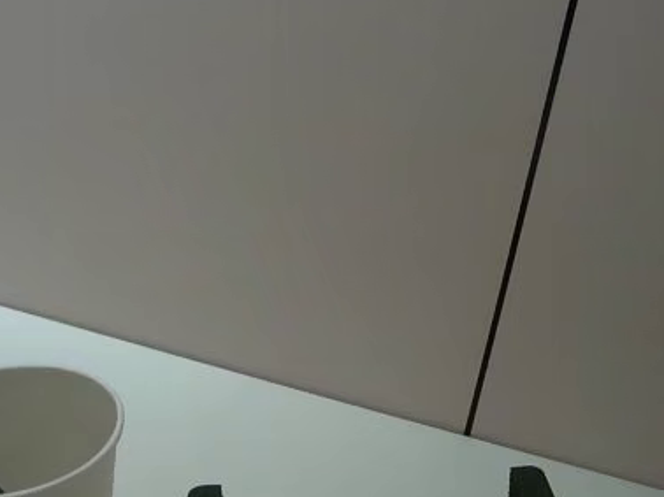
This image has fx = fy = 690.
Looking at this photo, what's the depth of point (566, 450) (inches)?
I'd say 22.0 in.

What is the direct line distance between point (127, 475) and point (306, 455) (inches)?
I'd say 5.1 in.

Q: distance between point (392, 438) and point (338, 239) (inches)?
I'd say 6.5 in.

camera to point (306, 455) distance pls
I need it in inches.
Depth: 20.5 in.

